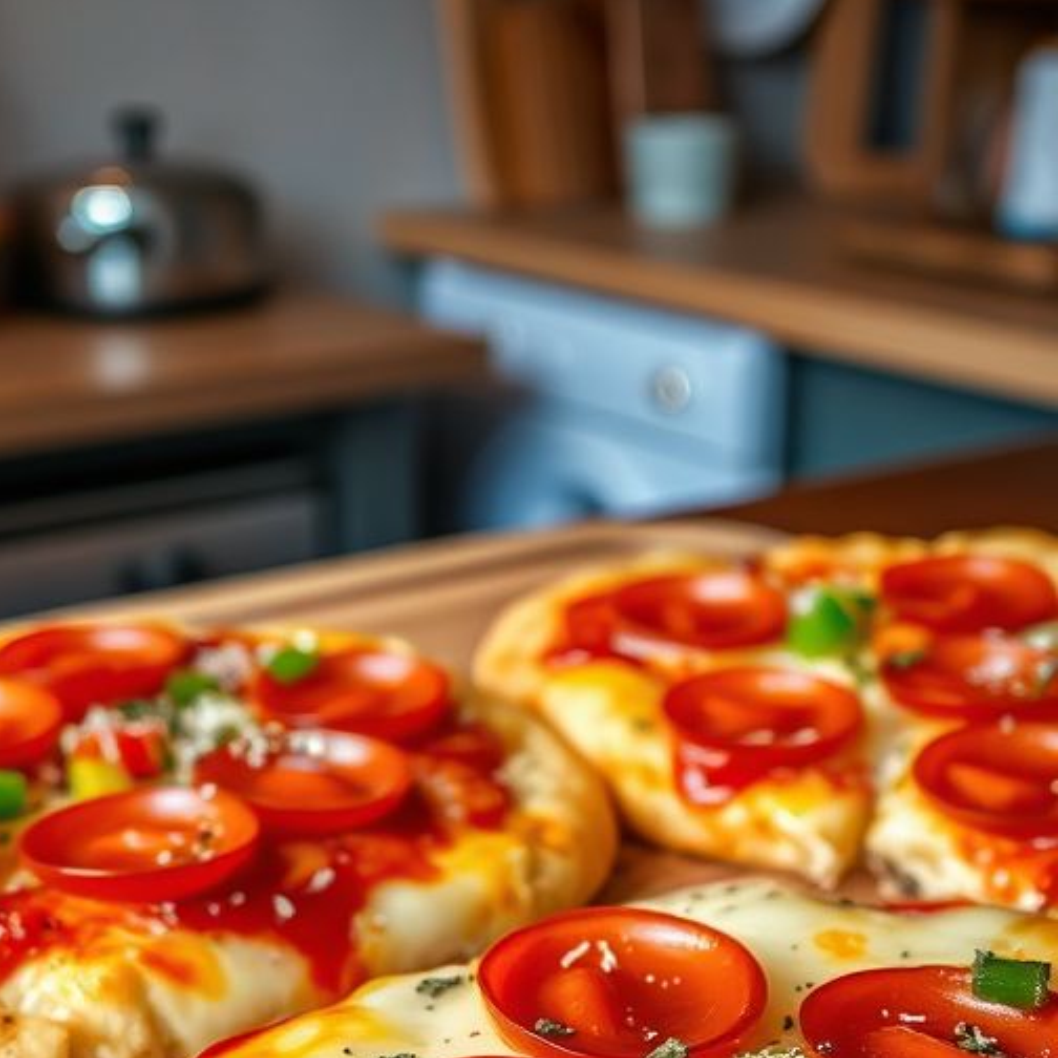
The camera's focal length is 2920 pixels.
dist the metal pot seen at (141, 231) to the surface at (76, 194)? The vector from the metal pot seen at (141, 231) to the surface at (76, 194) has a length of 0.2 feet.
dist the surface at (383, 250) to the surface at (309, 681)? The vector from the surface at (383, 250) to the surface at (309, 681) has a length of 4.2 feet.
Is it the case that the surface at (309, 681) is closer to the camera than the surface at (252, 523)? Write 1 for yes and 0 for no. 1
